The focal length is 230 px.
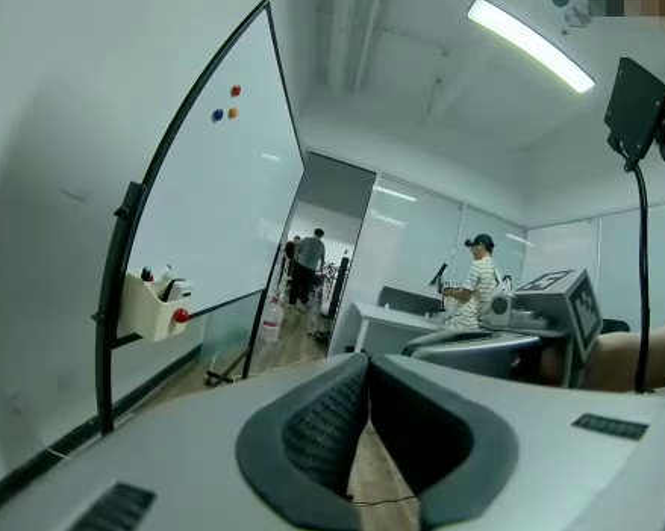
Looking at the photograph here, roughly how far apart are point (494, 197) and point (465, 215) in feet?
1.902

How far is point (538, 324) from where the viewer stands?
5.32 inches

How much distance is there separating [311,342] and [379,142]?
2663mm

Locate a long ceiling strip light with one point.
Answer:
(529, 44)

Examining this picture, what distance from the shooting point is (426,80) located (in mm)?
2010

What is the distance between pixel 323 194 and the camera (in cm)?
395.3

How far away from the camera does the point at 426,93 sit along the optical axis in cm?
219.3

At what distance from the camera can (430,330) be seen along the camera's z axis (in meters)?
1.903

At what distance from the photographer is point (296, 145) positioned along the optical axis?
3.820 feet

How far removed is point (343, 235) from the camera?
401.8 cm

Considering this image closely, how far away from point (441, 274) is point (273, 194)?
6.952ft

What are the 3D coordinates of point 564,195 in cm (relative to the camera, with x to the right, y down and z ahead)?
(289.3, -83.2, 190.7)

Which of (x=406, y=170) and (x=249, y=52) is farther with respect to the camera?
(x=406, y=170)

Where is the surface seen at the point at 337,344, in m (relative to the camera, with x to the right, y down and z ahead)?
(0.037, 0.875, 2.506)

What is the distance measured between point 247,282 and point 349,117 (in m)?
2.392

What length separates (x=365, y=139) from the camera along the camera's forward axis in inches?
97.39

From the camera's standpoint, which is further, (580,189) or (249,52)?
(580,189)

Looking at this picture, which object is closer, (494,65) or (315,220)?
(494,65)
